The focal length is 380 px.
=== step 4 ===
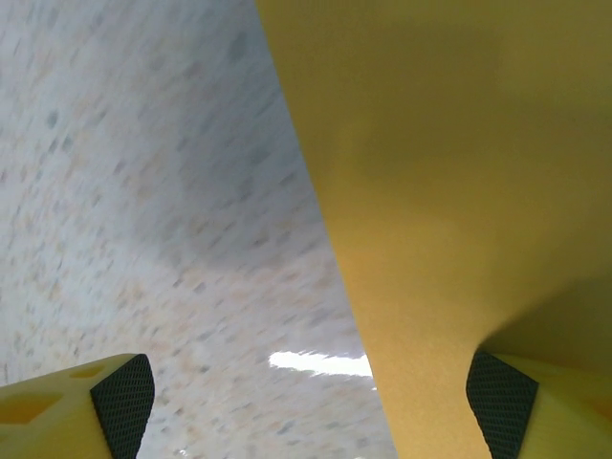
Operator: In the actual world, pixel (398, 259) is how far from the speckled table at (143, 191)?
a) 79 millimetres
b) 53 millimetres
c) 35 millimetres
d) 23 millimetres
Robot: a
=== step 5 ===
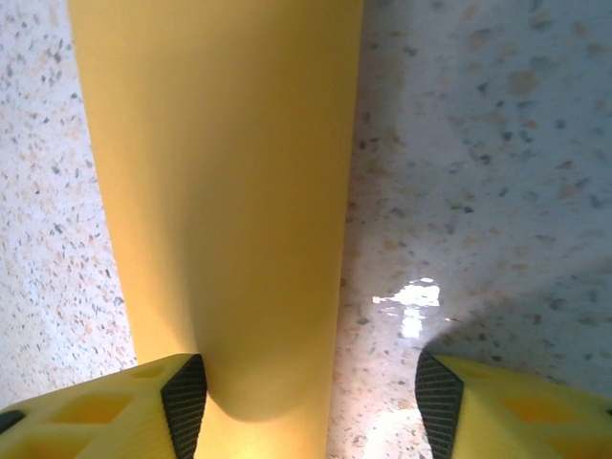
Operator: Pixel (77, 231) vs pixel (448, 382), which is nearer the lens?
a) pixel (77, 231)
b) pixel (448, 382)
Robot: b
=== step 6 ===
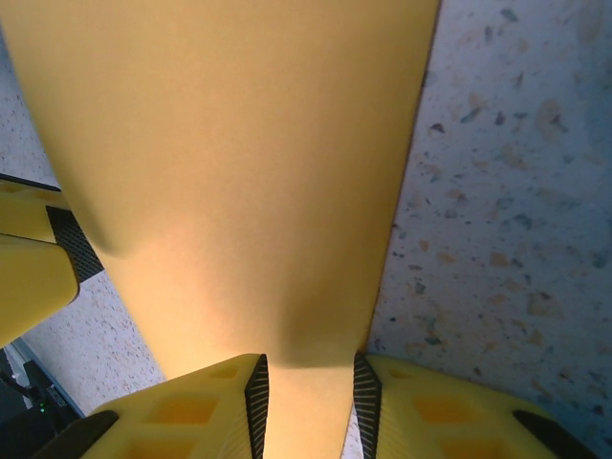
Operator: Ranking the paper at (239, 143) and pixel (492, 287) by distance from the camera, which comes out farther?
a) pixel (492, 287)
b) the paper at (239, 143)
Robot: b
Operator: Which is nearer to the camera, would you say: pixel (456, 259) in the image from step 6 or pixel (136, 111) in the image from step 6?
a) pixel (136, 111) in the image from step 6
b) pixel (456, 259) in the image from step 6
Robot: b
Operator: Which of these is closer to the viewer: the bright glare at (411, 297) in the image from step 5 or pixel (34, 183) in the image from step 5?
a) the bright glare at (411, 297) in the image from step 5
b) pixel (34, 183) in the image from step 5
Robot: a
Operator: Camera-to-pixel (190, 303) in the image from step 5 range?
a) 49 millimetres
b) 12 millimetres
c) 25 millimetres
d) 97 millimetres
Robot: d
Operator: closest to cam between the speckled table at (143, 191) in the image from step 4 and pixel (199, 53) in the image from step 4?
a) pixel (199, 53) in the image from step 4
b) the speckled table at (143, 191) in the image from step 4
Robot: a
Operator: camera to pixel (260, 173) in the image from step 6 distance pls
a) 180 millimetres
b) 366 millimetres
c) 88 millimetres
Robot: c
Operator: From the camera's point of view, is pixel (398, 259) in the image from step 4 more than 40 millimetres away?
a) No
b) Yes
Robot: b
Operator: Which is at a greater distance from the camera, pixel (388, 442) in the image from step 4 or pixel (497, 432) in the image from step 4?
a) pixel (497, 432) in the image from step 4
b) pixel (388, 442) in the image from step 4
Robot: b
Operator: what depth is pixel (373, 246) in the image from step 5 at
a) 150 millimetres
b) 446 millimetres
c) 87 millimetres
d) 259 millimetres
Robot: c
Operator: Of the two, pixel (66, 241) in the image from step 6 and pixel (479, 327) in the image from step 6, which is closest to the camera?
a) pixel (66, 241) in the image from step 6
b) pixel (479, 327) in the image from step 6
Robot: b
